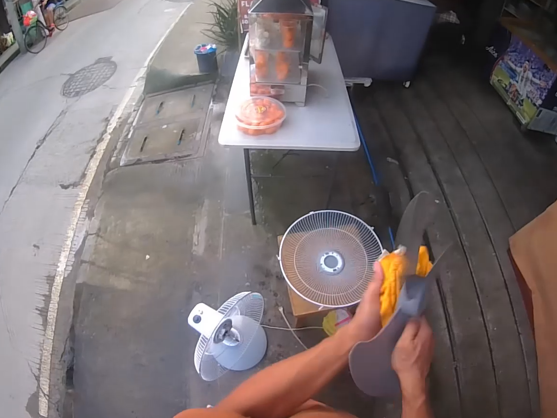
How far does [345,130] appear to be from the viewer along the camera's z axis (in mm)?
1239

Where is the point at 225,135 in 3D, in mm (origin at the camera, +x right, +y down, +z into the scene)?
(-222, -304, 1187)

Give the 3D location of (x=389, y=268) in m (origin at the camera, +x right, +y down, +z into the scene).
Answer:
(0.183, 0.100, 0.458)

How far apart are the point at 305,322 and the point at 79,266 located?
1.63 meters

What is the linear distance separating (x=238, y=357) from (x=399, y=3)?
8.364 ft

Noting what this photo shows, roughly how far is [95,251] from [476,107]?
3.42m

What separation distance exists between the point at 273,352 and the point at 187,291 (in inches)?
23.55

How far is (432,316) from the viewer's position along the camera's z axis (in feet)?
4.49

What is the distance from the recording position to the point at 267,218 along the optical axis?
1.81 metres

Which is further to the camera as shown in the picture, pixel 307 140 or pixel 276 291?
pixel 276 291

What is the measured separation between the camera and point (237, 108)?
4.089ft

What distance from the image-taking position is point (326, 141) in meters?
1.20

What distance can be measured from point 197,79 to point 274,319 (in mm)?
2393

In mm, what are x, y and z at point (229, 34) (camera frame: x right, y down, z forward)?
(-461, -1584, 2319)

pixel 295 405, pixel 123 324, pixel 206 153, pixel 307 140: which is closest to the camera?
pixel 295 405

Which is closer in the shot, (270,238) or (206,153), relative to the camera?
(270,238)

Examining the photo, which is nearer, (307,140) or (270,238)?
(307,140)

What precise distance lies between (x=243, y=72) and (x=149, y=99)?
1.86m

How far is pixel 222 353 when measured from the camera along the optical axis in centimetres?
123.2

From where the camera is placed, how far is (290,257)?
1.17 meters

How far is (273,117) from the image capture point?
1.19 metres

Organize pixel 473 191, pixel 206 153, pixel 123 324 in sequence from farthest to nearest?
pixel 206 153
pixel 473 191
pixel 123 324

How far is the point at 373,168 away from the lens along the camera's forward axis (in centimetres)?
197.4
